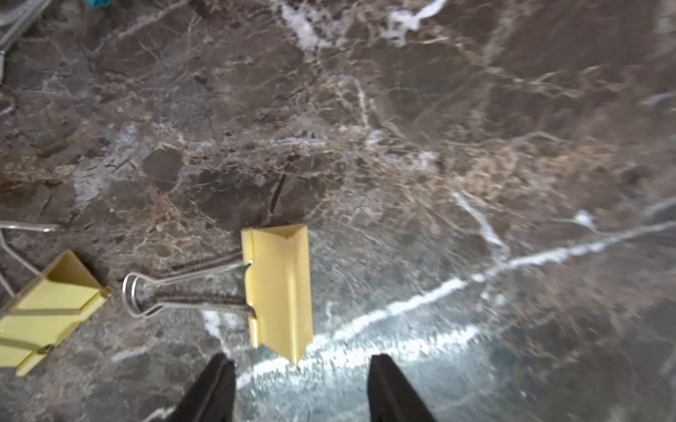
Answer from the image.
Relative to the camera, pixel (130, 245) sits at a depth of 128 mm.
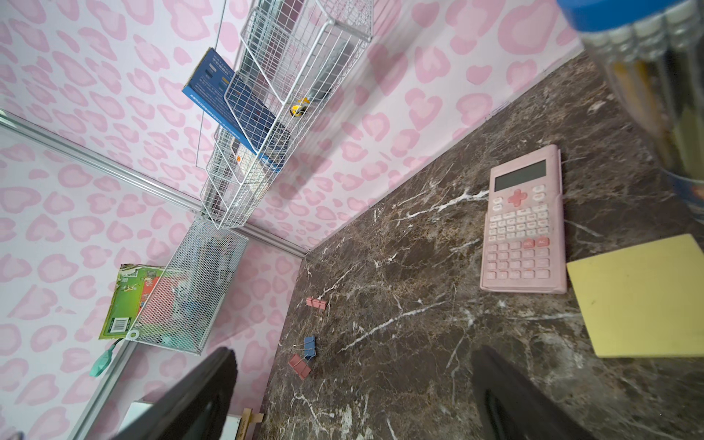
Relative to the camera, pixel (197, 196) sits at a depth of 849 mm.
